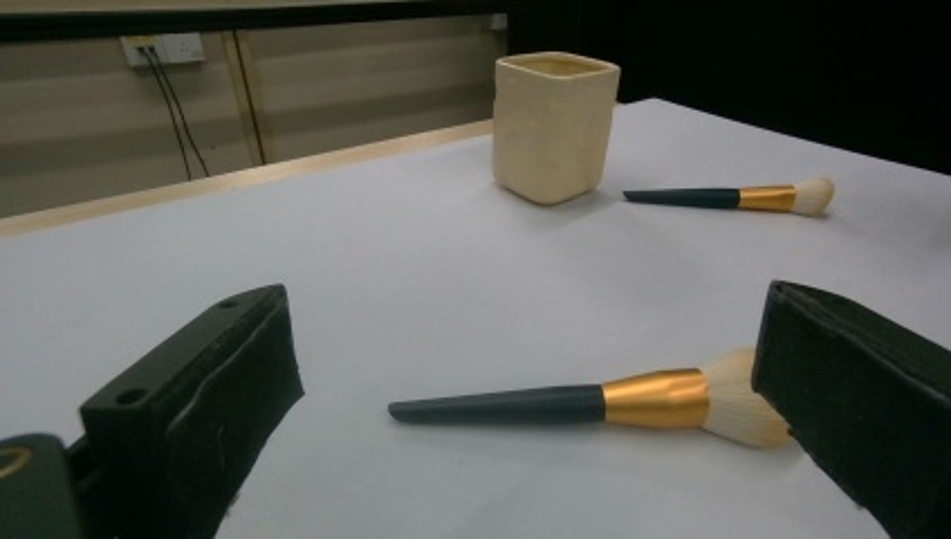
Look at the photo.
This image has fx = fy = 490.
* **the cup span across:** 3.8 inches
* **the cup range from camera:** 14.7 inches
